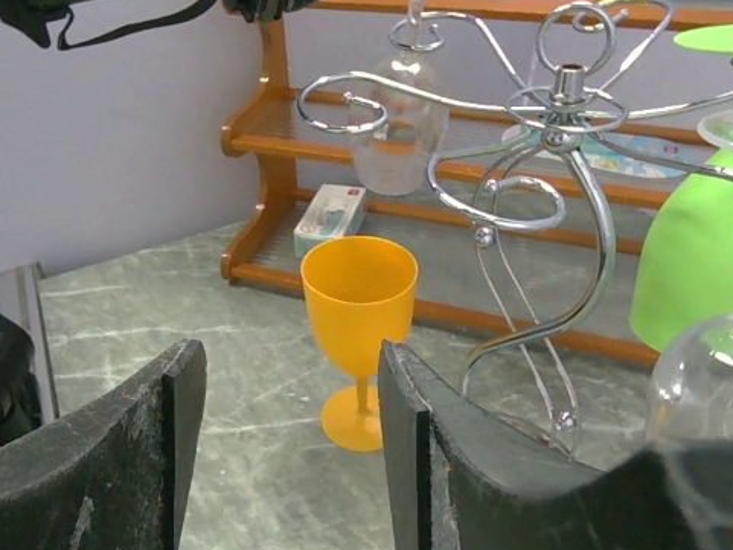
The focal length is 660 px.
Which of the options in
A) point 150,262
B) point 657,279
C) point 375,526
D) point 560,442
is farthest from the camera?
point 150,262

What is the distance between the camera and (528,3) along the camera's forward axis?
546 millimetres

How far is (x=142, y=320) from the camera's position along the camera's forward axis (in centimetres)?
68.7

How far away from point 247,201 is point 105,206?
0.176m

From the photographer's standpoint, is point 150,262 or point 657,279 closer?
point 657,279

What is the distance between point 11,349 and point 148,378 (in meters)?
0.428

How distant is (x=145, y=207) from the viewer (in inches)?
30.95

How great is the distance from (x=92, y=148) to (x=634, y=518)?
770 mm

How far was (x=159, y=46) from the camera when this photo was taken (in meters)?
0.693

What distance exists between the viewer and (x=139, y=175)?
0.761 m

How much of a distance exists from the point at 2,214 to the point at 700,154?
2.366ft

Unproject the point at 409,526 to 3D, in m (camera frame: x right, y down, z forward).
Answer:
(0.006, 0.036, 0.097)

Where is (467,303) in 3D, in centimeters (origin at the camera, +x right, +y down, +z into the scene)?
(10.3, 3.0, 69.8)

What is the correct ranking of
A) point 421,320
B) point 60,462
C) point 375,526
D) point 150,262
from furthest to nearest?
point 150,262 → point 421,320 → point 375,526 → point 60,462

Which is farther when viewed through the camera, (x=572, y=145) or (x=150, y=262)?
(x=150, y=262)

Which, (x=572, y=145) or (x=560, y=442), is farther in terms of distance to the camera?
(x=560, y=442)

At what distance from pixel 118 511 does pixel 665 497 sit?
70 millimetres

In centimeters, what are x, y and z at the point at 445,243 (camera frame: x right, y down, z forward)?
(9.1, -3.8, 78.3)

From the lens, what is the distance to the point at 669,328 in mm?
376

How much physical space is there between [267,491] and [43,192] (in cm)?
43.7

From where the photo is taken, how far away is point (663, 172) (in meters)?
0.597

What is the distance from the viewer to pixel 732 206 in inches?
13.93

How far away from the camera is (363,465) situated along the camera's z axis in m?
0.544
